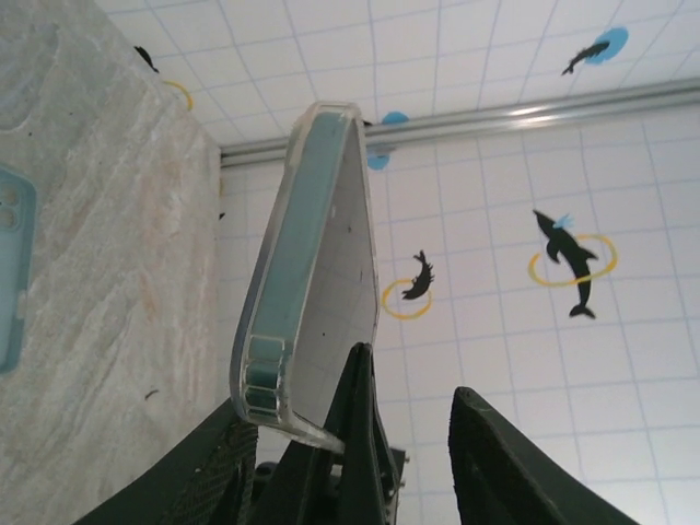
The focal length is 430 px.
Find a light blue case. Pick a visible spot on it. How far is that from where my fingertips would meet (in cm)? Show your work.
Where the fingertips would meet: at (354, 412), depth: about 9.6 cm
Light blue case: at (18, 194), depth: about 33.1 cm
Forward = object depth - fingertip depth = 33.1 - 9.6 = 23.5 cm
Right of the fingertips: about -26.0 cm
Down from the fingertips: about -8.8 cm
Total distance = sqrt(forward^2 + right^2 + down^2) = sqrt(23.5^2 + (-26.0)^2 + (-8.8)^2) = 36.1 cm
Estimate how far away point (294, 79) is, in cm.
62.3
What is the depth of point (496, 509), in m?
0.072
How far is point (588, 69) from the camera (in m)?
0.642
